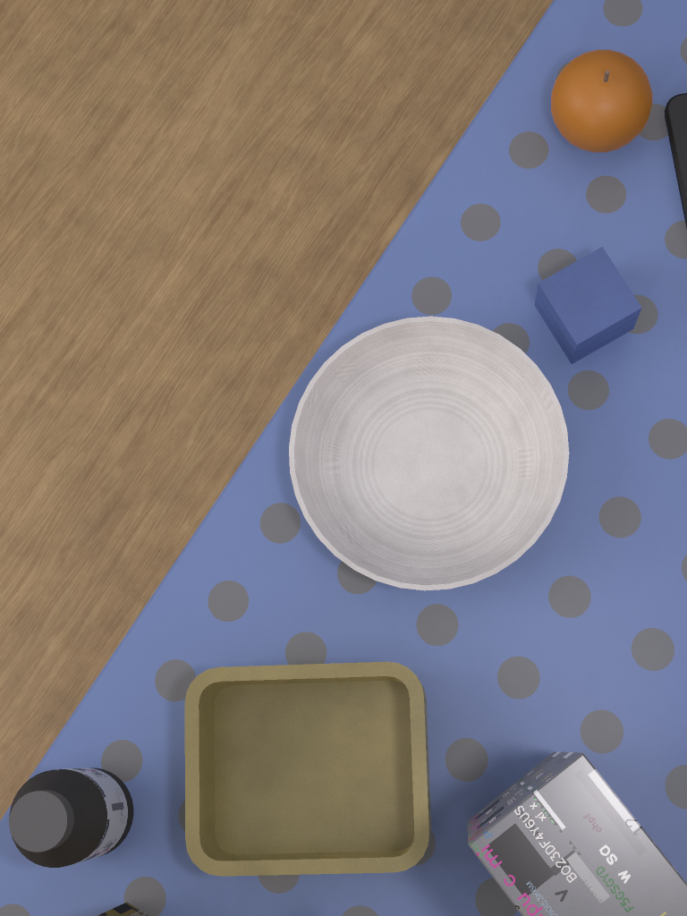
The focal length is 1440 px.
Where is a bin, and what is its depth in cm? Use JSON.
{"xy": [307, 769], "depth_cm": 81.8}
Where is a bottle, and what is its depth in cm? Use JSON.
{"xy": [70, 816], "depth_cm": 73.0}
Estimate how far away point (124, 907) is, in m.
0.799
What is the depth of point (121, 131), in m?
1.867
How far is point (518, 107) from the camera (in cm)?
89.0
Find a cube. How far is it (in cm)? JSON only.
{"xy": [587, 305], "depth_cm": 81.8}
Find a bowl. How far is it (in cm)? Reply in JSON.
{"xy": [428, 453], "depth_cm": 84.8}
